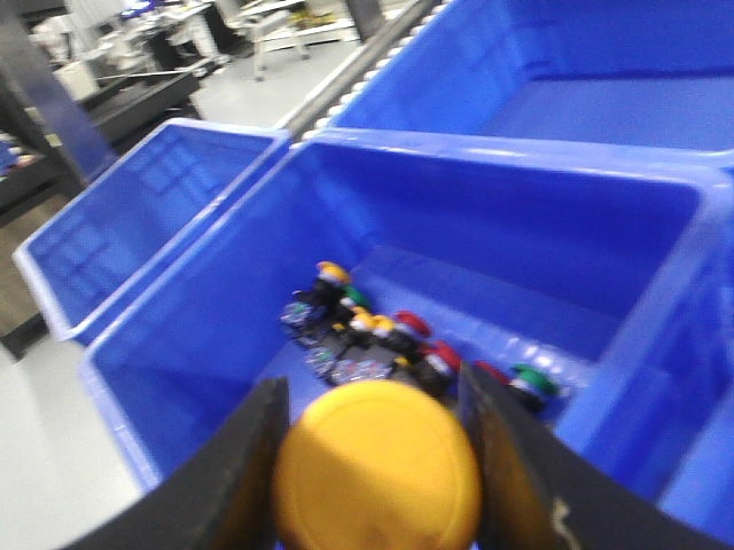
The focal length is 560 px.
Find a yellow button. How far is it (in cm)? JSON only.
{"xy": [379, 472], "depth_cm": 9.5}
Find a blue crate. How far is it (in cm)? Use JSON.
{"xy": [98, 254], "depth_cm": 93.1}
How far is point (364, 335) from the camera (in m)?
0.544
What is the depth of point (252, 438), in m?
0.088
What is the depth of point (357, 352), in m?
0.534
